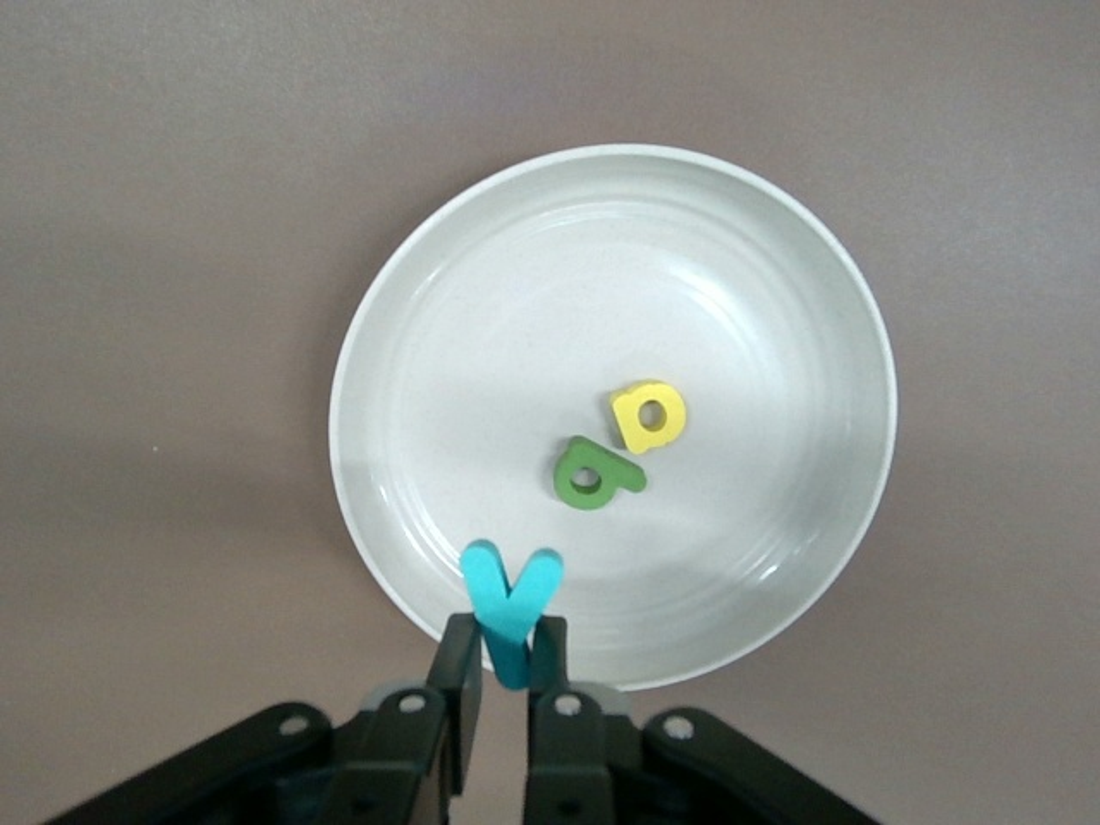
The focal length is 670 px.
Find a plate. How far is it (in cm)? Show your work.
Pixel: (593, 270)
Edge pixels: (348, 333), (882, 486)
Apparent size = sqrt((882 - 348)**2 + (486 - 333)**2) = 555 px
Physical size ~ 19.5 cm
Distance from the camera = focal length * physical size / apparent size = 670 * 19.5 / 555 = 23.5 cm
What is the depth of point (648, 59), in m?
0.22
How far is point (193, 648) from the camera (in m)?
0.27
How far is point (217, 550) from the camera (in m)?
0.26
